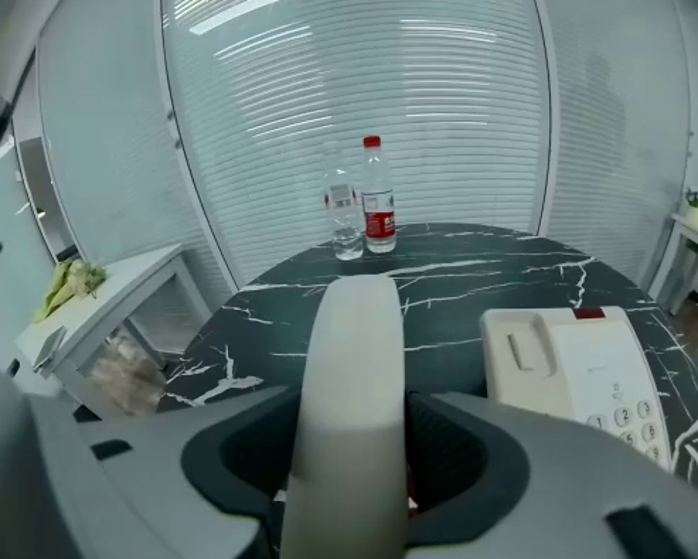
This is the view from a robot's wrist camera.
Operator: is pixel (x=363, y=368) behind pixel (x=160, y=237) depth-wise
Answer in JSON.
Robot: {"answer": false}
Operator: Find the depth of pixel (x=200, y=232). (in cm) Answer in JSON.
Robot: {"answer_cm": 65.1}
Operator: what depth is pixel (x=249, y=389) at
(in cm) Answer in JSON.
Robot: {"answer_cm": 20.3}
